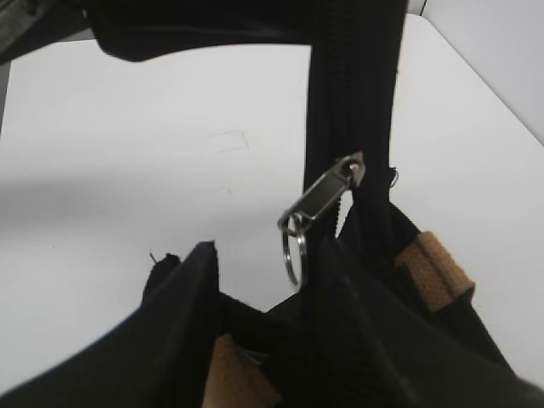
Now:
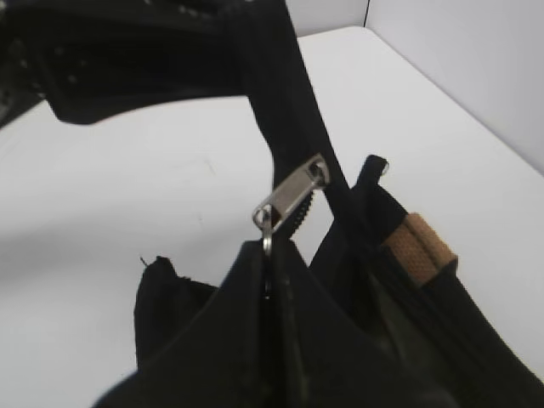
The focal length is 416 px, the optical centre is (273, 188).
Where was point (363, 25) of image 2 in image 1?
[419, 14]
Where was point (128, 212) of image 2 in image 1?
[159, 177]
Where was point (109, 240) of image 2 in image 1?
[136, 204]
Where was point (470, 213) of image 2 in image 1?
[514, 226]
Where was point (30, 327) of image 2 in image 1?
[49, 280]
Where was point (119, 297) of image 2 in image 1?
[141, 263]
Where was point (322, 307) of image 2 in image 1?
on the gripper
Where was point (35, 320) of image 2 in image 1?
[55, 274]
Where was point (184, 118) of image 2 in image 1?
[224, 89]
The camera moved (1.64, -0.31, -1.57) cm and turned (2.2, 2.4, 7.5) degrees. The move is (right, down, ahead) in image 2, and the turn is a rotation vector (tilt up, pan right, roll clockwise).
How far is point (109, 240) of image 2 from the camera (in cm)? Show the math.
In image 1: (136, 204)
Lens distortion: small
With the camera's turn undone = (136, 204) rotated by (-2.2, -2.4, -7.5) degrees = (120, 240)
Disparity in x = 120 - 109 = 11 px
Pixels from centre = 120 - 273 = -153 px
Depth = (focal length * move right - pixels from centre * move ahead) / disparity = (416 * 1.64 - (-153) * (-1.57)) / 11 = (682.24 - 240.21) / 11 = 442.03 / 11 = 40.2 cm
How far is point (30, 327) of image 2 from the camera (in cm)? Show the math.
In image 1: (49, 280)
Lens distortion: small
With the camera's turn undone = (49, 280) rotated by (-2.2, -2.4, -7.5) degrees = (39, 330)
Disparity in x = 39 - 30 = 9 px, too small to triangulate
Estimated depth ~ 33.9 cm
